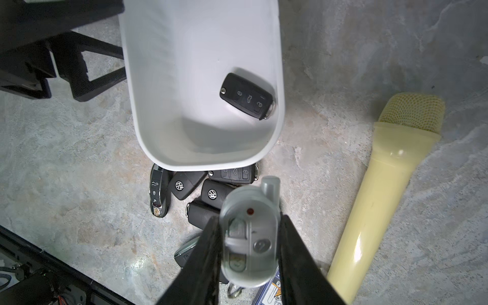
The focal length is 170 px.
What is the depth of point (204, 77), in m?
0.228
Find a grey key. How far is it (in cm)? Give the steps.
Location: (248, 248)
Edge pixels: (221, 232), (278, 231)
Apparent span = sqrt((278 - 221)^2 + (232 - 231)^2) = 57 px
Real span: about 2.8 cm
Distance = focal length * real span / apparent span = 170 * 2.8 / 57 = 8.4 cm
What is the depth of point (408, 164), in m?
0.159
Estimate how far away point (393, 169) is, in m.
0.163
